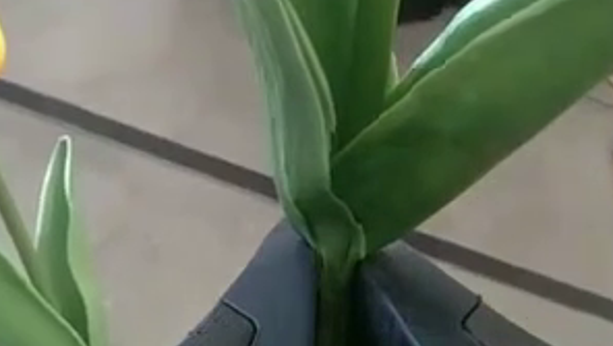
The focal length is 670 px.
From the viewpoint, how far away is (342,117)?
92 mm

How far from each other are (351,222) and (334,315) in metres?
0.014

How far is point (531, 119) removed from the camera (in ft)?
0.274

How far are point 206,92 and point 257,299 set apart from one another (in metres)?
1.899

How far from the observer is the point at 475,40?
0.081 metres

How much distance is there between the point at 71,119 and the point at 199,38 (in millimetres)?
545

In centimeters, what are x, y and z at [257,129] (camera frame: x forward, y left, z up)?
(186.4, 13.7, 12.3)

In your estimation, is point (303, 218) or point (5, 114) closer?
point (303, 218)

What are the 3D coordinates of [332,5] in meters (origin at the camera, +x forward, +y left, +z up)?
(0.089, -0.003, 0.022)

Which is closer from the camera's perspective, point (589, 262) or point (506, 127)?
point (506, 127)

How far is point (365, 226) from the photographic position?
91 mm

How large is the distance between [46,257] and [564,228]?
1818mm

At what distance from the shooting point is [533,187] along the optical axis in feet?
6.345

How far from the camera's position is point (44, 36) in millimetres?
1964

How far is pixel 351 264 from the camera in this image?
9.2 cm

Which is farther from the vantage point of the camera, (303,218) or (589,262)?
(589,262)

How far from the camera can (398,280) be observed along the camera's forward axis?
8.2cm

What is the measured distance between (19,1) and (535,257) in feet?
5.563

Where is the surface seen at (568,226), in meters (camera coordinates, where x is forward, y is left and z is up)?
(1.852, -0.701, -0.141)

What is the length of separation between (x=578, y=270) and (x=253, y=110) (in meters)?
0.953

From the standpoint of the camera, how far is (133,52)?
78.54 inches
